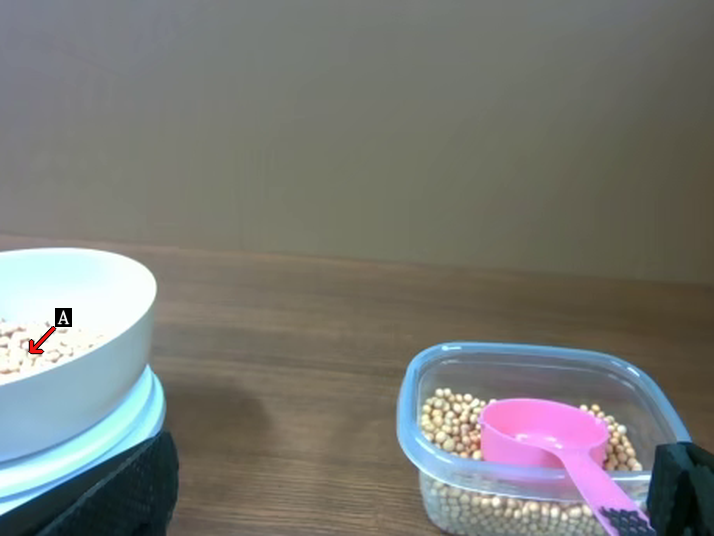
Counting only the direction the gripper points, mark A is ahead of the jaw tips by 20.1 cm.
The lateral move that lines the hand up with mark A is 25.5 cm left.
